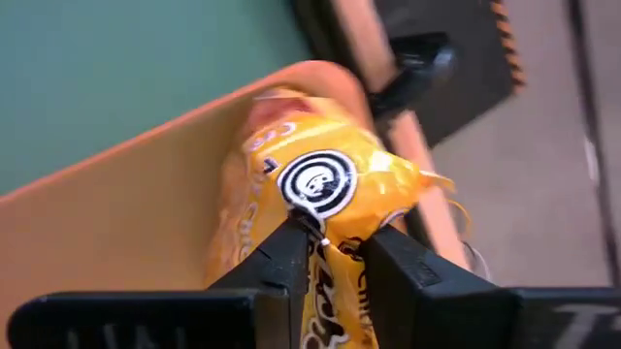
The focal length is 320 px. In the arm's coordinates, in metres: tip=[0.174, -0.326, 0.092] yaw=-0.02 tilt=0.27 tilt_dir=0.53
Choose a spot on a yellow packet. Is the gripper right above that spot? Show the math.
Yellow packet: pixel (320, 209)
Spot straight below the gripper: (291, 174)
Error right in the image ≈ -0.010 m (measured in the arm's xy plane; from this camera angle, the point appears right of the landing spot)
Error up in the image ≈ 0.013 m (measured in the arm's xy plane; from this camera angle, the point appears below the landing spot)
Image right, in the arm's axes = (cos(yaw), sin(yaw)) = (cos(-0.02), sin(-0.02)) = (1.000, -0.020)
Image up, in the arm's axes = (-sin(yaw), cos(yaw)) = (0.020, 1.000)
Move = error right × image right + error up × image up = -0.010 × (1.000, -0.020) + 0.013 × (0.020, 1.000) = (-0.010, 0.013) m
Goal = tip + move = (0.174, -0.326) + (-0.010, 0.013) = (0.164, -0.313) m
Distance to move = √((-0.010)² + 0.013²) = 0.016 m
Lined up (within 0.02 m)? 0.016 < 0.02, so yes
